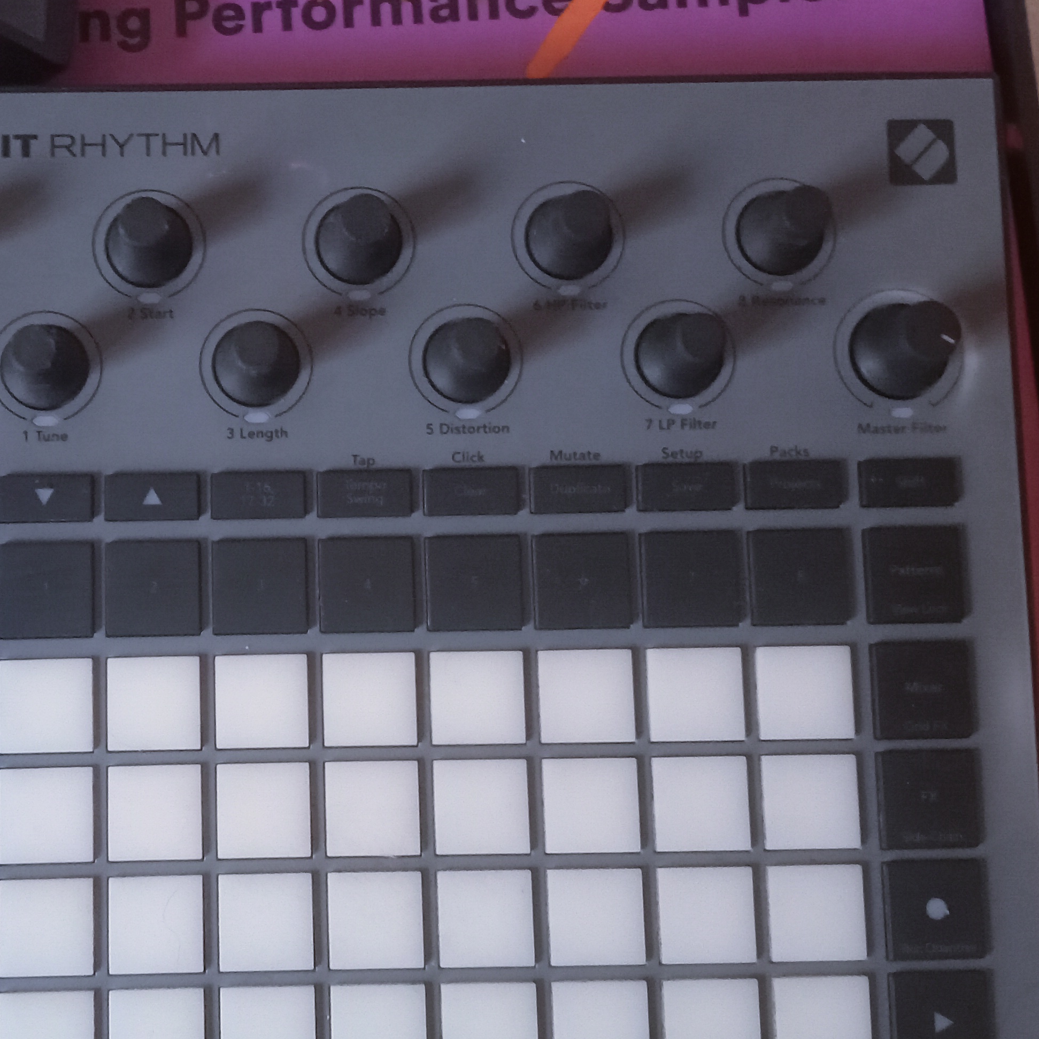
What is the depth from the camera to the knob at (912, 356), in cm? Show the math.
Opposite edges: (849, 340), (959, 340)
Physical size parallel to the image plane: about 2.1 cm
Size in the image = 959 - 849 = 110 px
Focal length: about 1770 px
Distance from the camera = focal length * physical size / size in the image = 1770 * 2.1 / 110 = 33.8 cm
